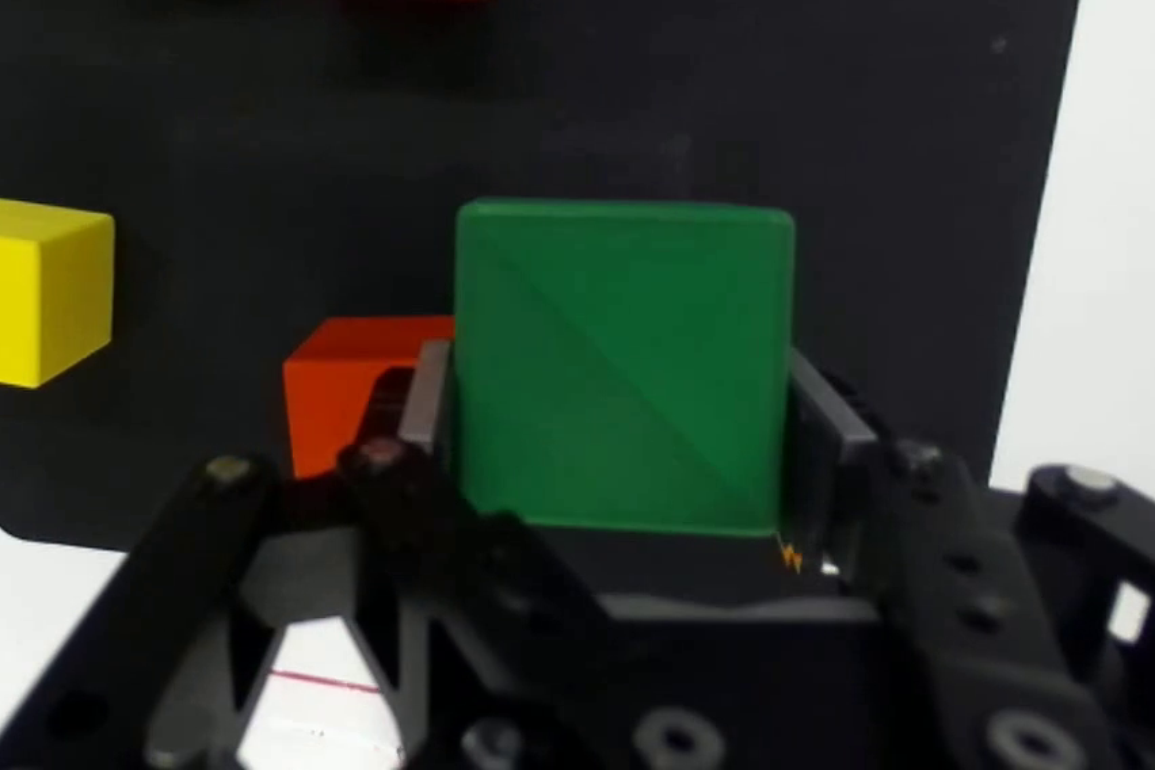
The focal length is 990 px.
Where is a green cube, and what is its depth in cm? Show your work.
Pixel: (624, 297)
Opposite edges: (455, 358), (787, 372)
Apparent size = √((787 - 455)² + (372 - 358)²) = 332 px
Actual size ≈ 5.1 cm
Distance = focal length × actual size / apparent size = 990 × 5.1 / 332 = 15.2 cm
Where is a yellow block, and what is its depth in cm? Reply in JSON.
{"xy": [8, 259], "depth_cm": 30.4}
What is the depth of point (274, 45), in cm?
32.6
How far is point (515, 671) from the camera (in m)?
0.084
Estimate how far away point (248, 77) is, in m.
0.330
